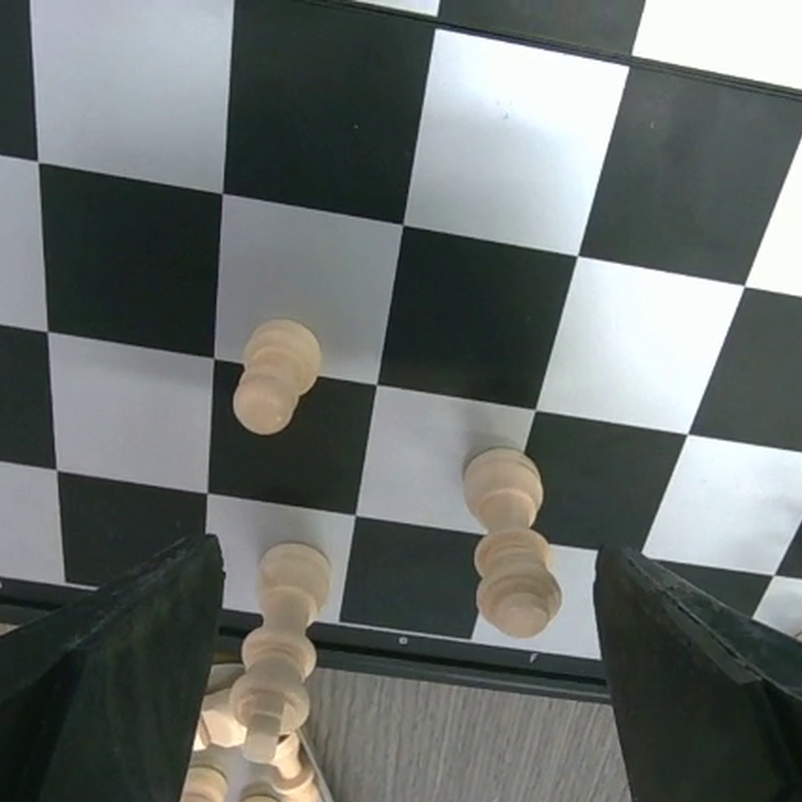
Input: Which of the toppled pawn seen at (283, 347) or the dozen pale beige wooden chessmen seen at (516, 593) would come nearer the other if slid leftward in the camera's view?
Output: the dozen pale beige wooden chessmen
Input: If the dozen pale beige wooden chessmen were packed so it is in the same image column as the toppled pawn, would that mean pushing it left?
Output: yes
Input: Sweeping your gaze up the frame from its lower edge, which would you notice first, the toppled pawn or the dozen pale beige wooden chessmen?
Output: the dozen pale beige wooden chessmen
